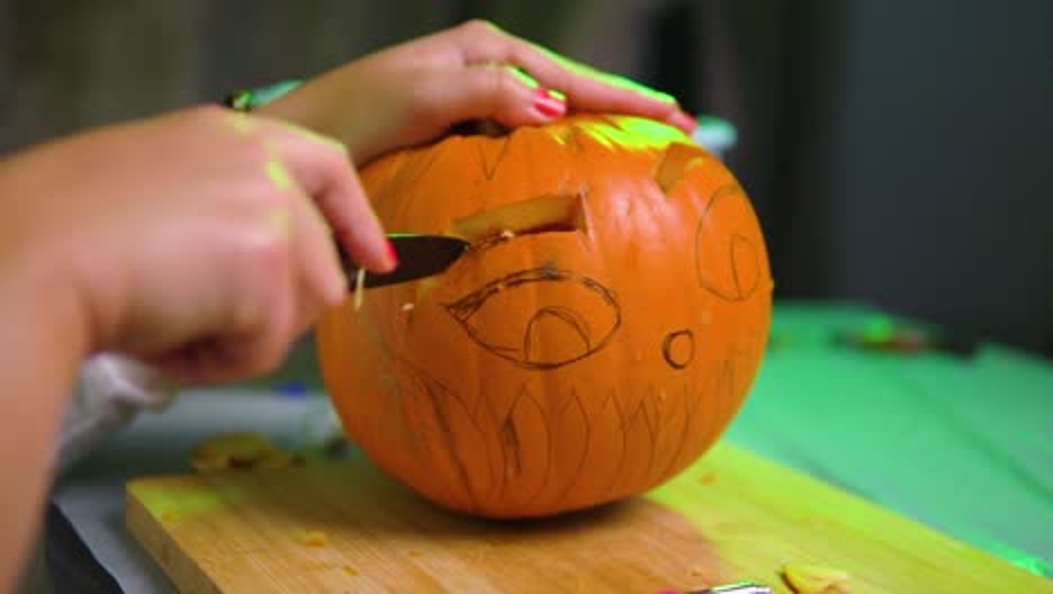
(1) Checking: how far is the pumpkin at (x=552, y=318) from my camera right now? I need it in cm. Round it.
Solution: 84 cm.
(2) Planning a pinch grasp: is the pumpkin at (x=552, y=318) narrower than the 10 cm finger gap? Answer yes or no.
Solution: No.
